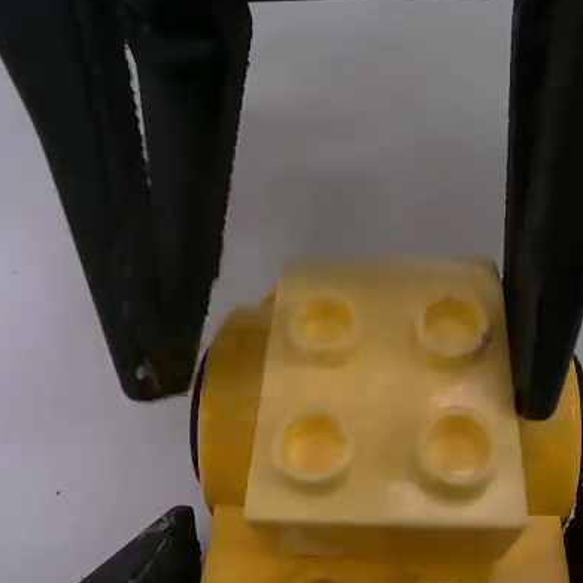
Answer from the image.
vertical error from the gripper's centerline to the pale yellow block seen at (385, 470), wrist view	2.8 centimetres up
